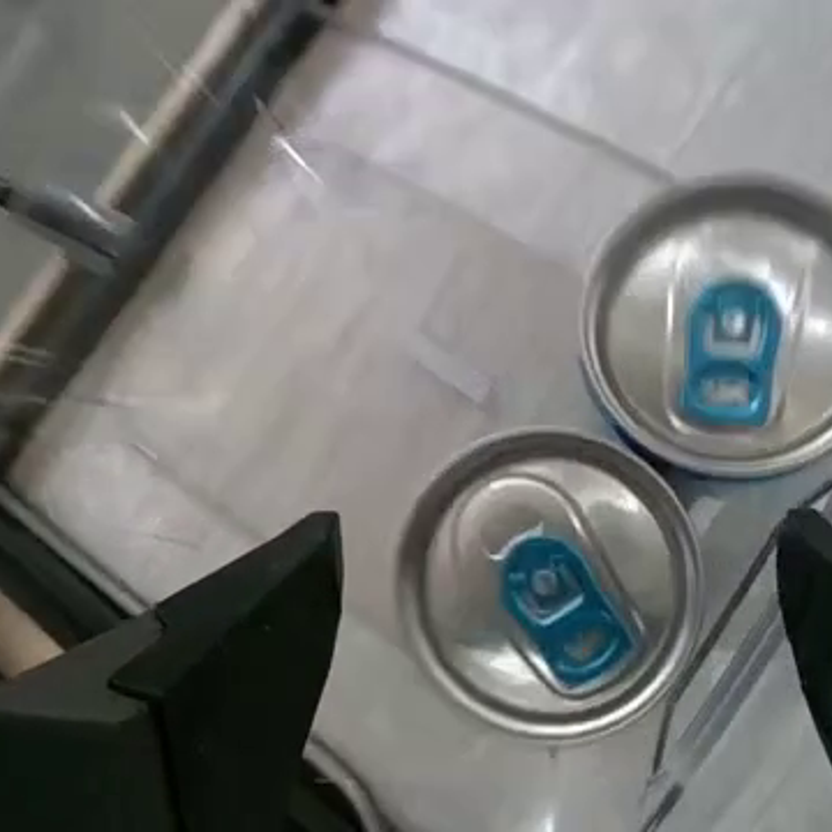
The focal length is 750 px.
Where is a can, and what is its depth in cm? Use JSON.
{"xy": [548, 562], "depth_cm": 13.3}
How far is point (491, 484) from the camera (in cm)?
13.5
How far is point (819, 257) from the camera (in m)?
0.133
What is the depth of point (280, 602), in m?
0.083
